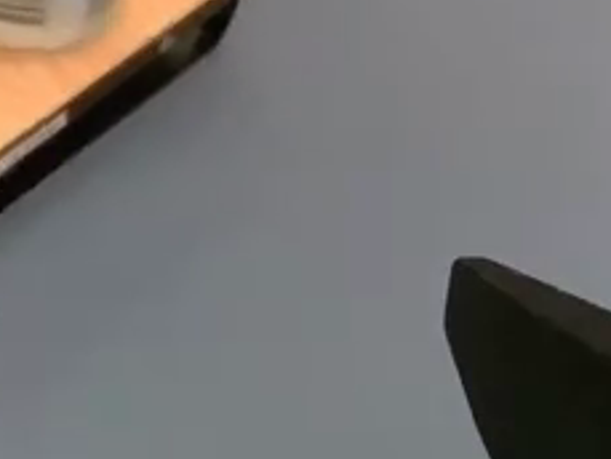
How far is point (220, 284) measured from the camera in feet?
0.974

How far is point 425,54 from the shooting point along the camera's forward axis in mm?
353

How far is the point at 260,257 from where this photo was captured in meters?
0.305

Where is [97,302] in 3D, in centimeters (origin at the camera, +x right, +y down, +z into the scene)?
(-6.9, 2.4, 28.1)

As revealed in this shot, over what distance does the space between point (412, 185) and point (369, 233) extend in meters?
0.027

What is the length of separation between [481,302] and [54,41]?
0.184 meters

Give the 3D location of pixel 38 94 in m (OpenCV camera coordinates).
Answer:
(-0.081, -0.041, 0.252)

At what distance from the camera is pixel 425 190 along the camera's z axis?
33.4cm

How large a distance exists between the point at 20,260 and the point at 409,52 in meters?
0.174

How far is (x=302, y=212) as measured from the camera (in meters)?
0.315

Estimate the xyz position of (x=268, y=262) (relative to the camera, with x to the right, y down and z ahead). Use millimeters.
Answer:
(-14, 11, 305)

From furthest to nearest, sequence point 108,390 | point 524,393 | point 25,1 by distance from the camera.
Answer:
1. point 108,390
2. point 25,1
3. point 524,393

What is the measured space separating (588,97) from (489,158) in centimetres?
5.7

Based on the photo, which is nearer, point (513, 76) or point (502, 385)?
point (502, 385)

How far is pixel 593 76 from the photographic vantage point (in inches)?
14.82

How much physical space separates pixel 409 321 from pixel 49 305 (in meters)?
0.124

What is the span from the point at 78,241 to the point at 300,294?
0.078 m

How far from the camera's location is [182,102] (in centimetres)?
31.3

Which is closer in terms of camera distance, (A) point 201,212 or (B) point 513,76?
(A) point 201,212

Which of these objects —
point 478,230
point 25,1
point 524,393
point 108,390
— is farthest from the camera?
point 478,230

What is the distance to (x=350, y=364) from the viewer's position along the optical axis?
0.998 ft

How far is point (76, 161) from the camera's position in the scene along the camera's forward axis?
0.293m
